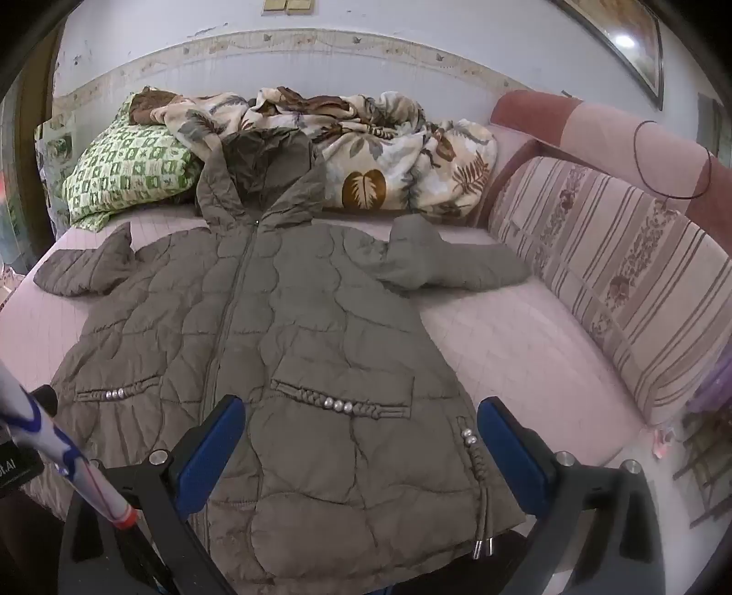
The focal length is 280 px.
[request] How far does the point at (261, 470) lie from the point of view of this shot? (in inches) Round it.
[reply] 8 in.
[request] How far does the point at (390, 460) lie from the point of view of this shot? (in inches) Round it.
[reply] 9 in.
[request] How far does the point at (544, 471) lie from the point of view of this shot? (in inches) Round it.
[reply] 2 in.
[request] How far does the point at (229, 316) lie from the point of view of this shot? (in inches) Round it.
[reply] 13 in.
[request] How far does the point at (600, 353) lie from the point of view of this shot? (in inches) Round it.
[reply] 17 in.
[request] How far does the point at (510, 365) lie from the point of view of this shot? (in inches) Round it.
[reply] 15 in.
